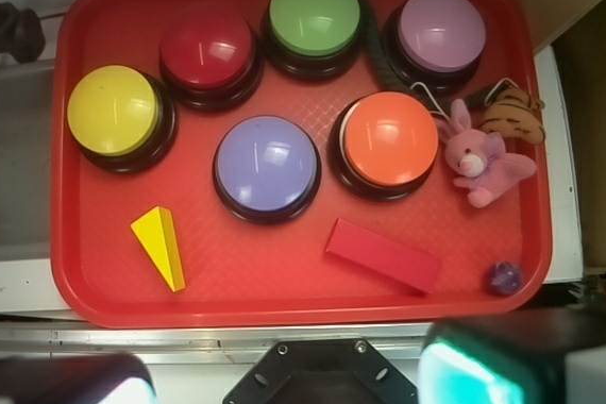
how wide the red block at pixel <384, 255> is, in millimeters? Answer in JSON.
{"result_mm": 27}
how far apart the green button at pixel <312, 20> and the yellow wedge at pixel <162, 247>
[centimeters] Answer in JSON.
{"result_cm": 20.0}
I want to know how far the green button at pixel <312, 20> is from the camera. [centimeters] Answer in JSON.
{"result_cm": 25.4}
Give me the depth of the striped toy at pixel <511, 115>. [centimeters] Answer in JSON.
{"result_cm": 25.4}
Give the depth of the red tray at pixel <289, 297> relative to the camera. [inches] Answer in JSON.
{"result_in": 10.6}
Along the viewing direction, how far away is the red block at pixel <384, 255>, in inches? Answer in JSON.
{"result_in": 10.3}
